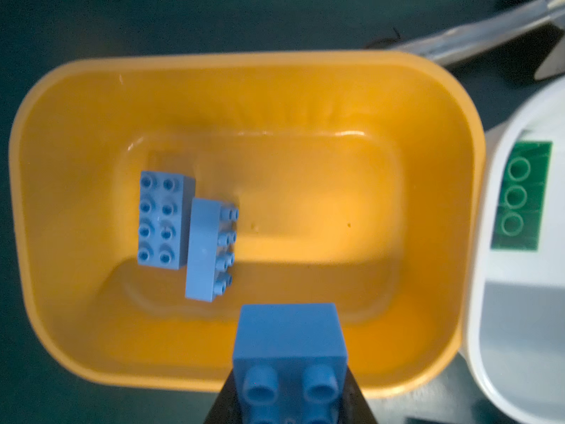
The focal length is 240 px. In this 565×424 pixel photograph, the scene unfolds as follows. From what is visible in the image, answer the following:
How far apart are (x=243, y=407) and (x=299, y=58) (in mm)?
138

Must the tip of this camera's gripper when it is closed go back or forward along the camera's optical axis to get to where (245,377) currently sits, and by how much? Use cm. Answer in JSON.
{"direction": "back", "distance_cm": 2.5}

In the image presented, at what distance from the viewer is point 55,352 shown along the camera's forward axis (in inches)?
5.28

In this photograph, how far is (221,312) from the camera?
7.40 inches

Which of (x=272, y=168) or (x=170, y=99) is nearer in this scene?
(x=170, y=99)

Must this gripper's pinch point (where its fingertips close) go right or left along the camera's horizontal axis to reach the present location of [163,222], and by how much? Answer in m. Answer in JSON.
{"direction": "left", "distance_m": 0.082}

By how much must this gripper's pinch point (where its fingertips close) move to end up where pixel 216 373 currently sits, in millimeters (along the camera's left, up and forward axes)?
(39, -31, 44)

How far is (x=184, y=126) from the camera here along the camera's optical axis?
0.183 m

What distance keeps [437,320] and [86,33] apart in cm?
31.0

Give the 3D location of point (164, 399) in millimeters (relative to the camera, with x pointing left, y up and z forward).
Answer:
(105, -156, 201)

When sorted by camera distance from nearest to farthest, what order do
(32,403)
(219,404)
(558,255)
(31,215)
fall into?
1. (219,404)
2. (31,215)
3. (558,255)
4. (32,403)

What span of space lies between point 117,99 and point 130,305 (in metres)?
0.137

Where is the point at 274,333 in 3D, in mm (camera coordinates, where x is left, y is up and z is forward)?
(2, -35, 70)

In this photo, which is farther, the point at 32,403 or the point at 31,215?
the point at 32,403

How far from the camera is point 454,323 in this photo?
11.7 cm

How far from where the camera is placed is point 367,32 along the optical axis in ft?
0.596

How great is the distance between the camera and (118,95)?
0.483 feet

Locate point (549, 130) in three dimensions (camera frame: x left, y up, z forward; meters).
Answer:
(-0.155, 0.044, 0.140)

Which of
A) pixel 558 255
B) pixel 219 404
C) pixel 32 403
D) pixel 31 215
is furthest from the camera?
pixel 32 403

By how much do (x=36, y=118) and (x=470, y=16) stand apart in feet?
0.914

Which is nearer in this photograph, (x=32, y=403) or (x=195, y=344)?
(x=195, y=344)

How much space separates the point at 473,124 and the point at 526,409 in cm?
14.3

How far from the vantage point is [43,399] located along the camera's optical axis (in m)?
0.210

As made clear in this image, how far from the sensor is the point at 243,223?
18.8 centimetres

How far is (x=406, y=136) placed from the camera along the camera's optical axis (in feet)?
0.520

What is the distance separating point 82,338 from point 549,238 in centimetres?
33.2

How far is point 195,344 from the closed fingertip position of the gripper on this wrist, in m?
0.093
